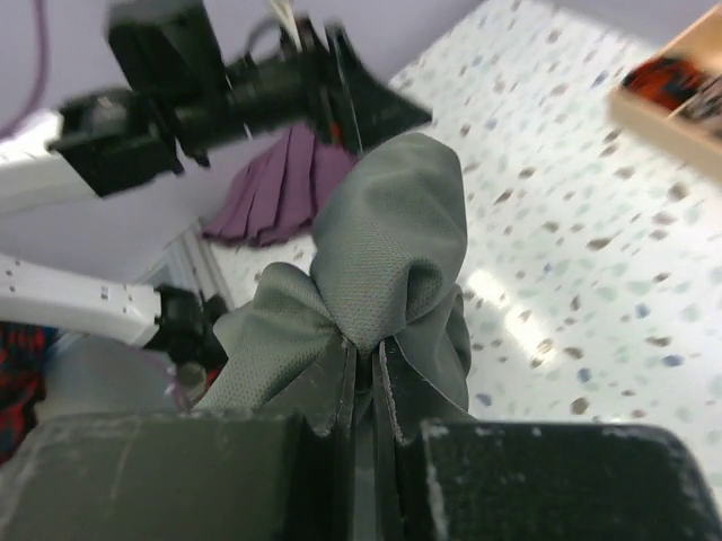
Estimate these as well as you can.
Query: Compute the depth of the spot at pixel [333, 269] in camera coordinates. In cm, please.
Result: Around 12.7 centimetres.
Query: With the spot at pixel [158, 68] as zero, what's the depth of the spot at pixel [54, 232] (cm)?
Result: 43.2 centimetres more distance.
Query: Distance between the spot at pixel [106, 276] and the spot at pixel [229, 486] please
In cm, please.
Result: 95.1 centimetres or so.
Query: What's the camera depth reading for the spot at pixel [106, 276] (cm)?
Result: That's 84.2 centimetres.
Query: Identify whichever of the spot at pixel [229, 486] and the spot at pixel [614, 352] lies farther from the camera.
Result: The spot at pixel [614, 352], it's more distant.
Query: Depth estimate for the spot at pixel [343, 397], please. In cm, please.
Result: Looks like 8.5 centimetres.
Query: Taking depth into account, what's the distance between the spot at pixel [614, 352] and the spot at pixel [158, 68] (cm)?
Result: Around 48.6 centimetres.
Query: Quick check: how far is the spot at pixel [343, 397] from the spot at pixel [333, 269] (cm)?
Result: 5.0 centimetres or so.
